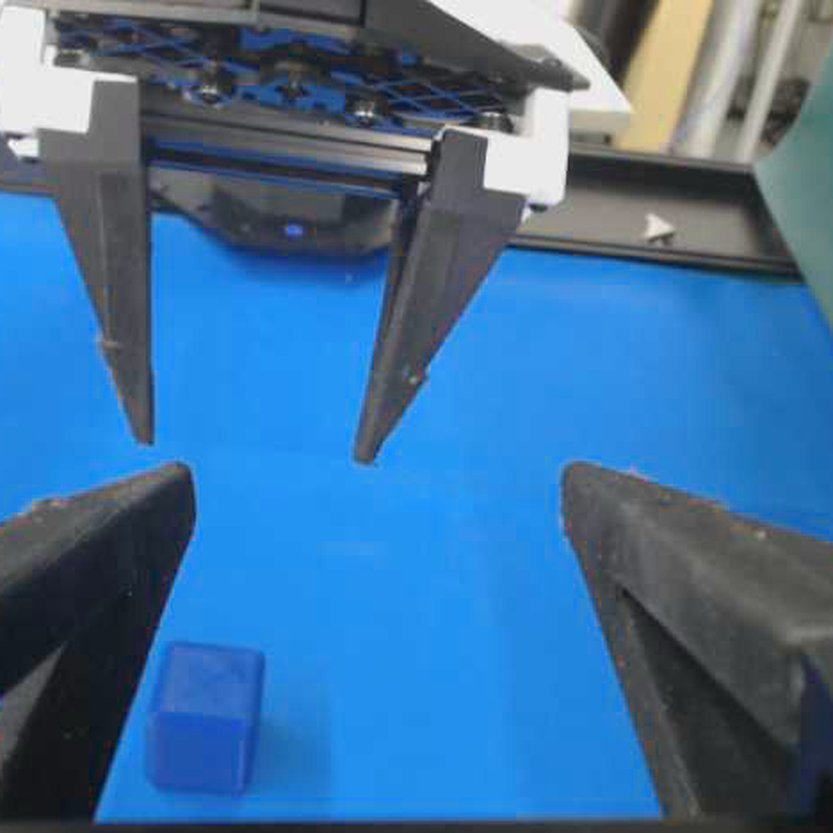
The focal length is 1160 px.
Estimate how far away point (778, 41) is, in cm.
251.6
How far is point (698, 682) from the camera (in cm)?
12.5
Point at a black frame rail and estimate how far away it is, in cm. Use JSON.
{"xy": [721, 242], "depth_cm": 85.8}
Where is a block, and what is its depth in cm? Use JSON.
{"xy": [207, 716], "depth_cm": 40.3}
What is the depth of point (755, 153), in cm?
277.5
